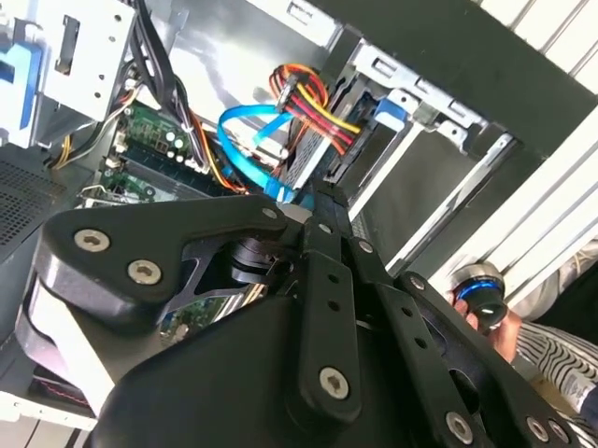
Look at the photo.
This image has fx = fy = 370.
(1) Give me the depth of pixel (97, 211). [centimeters] Roughly is fine.
Solution: 8 cm.
(2) What is the depth value of pixel (480, 273)? [centimeters] Roughly is fine.
Solution: 45 cm.
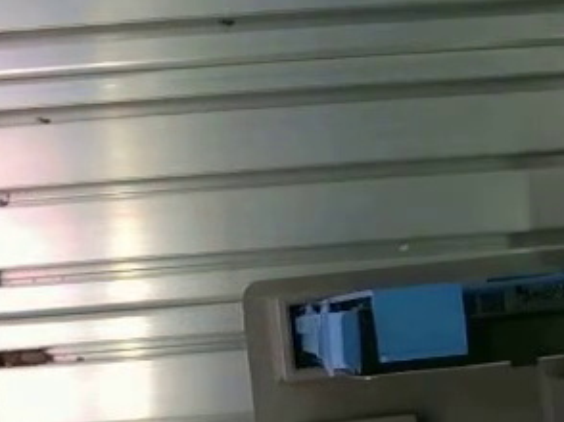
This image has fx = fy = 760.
(3) Give me the depth of pixel (555, 403). [centimeters] Roughly is fine.
Solution: 36 cm.
(4) What is the depth value of pixel (100, 378)? [centimeters] Roughly is fine.
Solution: 37 cm.
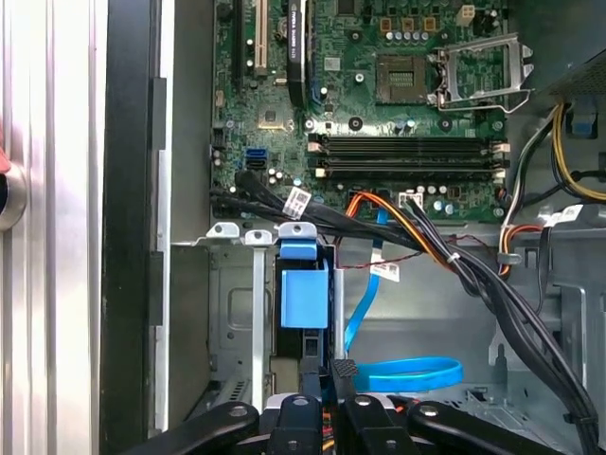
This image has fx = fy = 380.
(5) Give me the depth of pixel (350, 121). [centimeters] Roughly is fine.
Solution: 31 cm.
(6) What is the depth value of pixel (437, 109)? [centimeters] Roughly is fine.
Solution: 31 cm.
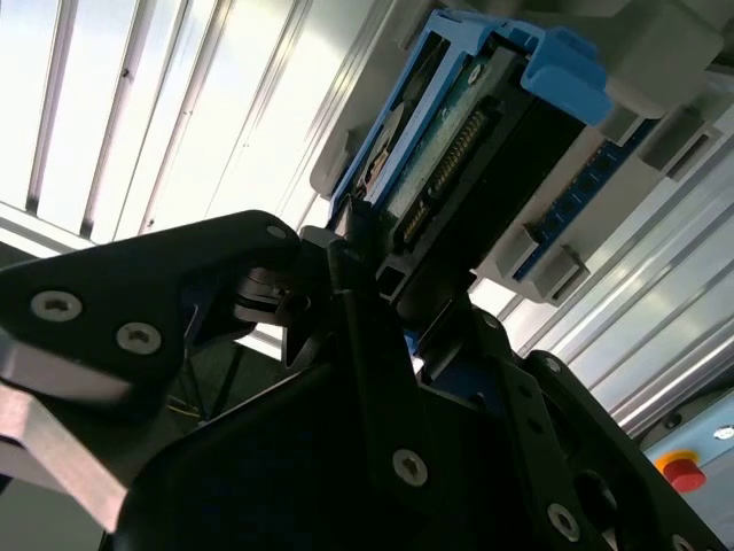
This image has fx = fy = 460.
(7) Give me the depth of pixel (664, 278). [centimeters] Roughly is fine.
Solution: 35 cm.
(8) What is the depth value of pixel (146, 201)? [centimeters] Roughly is fine.
Solution: 33 cm.
